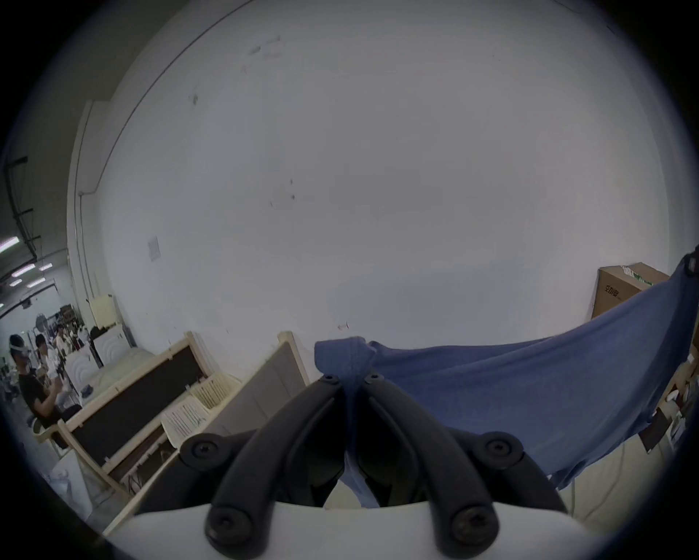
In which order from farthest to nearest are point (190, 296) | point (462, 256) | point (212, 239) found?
1. point (190, 296)
2. point (212, 239)
3. point (462, 256)

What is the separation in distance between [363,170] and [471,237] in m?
0.442

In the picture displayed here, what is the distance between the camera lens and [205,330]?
1.108 metres

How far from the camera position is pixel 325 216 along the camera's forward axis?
0.732 m

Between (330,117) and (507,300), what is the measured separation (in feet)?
3.177

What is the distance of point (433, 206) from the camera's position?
63.6 cm

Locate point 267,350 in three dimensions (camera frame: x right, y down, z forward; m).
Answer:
(-0.432, 0.365, 1.000)

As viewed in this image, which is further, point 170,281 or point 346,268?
point 170,281

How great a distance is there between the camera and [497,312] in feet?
2.218

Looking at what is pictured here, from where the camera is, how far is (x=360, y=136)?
616 mm

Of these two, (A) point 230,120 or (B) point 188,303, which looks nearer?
(A) point 230,120

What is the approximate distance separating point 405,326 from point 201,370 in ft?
4.686

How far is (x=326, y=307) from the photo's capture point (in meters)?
0.841

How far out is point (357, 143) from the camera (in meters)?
0.628

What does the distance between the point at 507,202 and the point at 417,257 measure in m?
0.403

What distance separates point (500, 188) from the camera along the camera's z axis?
553 mm

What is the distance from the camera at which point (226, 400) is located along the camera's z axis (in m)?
0.526

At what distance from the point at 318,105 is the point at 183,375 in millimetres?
1728

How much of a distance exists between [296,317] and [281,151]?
706 millimetres

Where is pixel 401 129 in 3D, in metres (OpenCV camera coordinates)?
(0.178, -0.520, 0.578)

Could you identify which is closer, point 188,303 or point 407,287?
point 407,287

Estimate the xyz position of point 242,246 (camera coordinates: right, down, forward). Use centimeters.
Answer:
(-49.0, -15.7, 85.6)

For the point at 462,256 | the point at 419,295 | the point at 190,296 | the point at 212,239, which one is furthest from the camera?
the point at 190,296
